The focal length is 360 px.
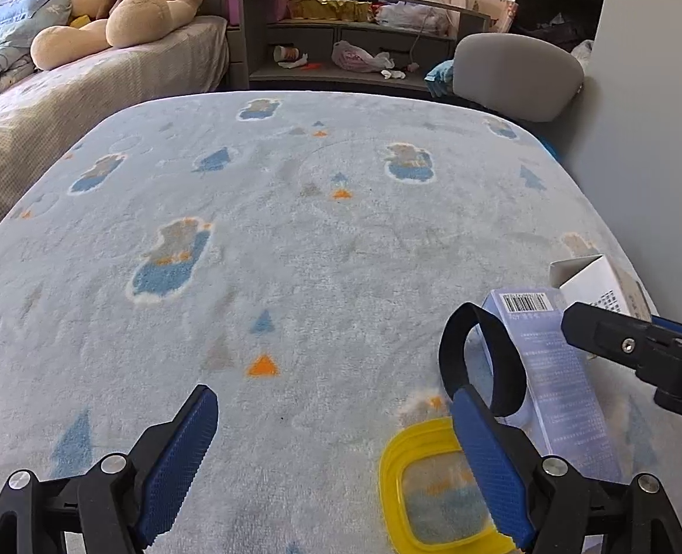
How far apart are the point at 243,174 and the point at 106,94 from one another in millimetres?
594

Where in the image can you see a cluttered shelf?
(350, 41)

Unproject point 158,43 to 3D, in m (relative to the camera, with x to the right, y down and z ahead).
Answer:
(-0.527, -0.704, 0.798)

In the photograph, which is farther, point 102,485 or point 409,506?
point 409,506

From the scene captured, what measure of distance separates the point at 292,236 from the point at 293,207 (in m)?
0.038

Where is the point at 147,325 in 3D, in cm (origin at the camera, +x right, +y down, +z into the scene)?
(-12.0, 2.8, 19.8)

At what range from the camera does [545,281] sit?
0.248 metres

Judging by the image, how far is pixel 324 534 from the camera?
5.03 inches

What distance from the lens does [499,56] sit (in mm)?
655

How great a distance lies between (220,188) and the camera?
303mm

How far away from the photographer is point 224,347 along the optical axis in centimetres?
19.3

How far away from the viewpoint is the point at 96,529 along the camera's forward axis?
45 mm

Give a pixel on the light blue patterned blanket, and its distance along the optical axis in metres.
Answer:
(275, 234), 0.263 metres

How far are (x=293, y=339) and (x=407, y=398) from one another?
0.233 ft

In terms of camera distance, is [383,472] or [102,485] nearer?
[102,485]

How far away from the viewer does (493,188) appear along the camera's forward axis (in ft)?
1.102

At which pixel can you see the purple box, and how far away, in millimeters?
[555,375], 154 millimeters

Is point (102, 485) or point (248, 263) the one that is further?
point (248, 263)

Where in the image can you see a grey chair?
(513, 71)

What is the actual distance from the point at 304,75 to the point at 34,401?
119.1 centimetres

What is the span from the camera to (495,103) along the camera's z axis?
77.7 cm
